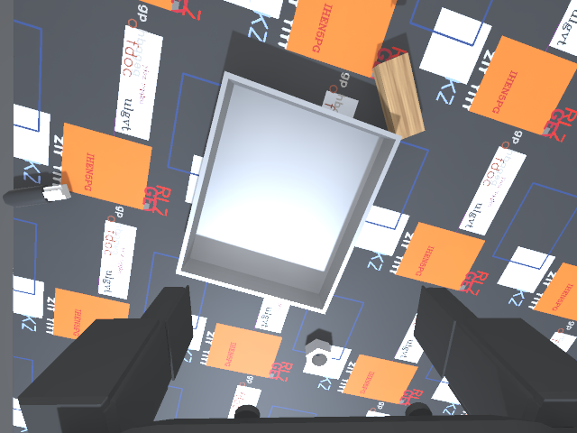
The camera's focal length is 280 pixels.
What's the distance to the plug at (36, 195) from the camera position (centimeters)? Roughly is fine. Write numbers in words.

twenty-three centimetres

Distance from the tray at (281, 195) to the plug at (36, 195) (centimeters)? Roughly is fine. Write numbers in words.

twenty centimetres

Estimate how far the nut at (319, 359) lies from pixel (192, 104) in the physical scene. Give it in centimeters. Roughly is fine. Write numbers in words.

twenty-seven centimetres

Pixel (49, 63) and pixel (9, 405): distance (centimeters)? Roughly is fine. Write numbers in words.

two hundred nineteen centimetres

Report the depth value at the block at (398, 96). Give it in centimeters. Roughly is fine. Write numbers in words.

twenty-one centimetres

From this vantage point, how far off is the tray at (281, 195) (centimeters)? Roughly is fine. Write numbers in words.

twenty-four centimetres

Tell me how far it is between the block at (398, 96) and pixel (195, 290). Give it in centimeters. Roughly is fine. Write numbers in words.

twenty-five centimetres

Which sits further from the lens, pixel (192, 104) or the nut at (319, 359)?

the nut at (319, 359)

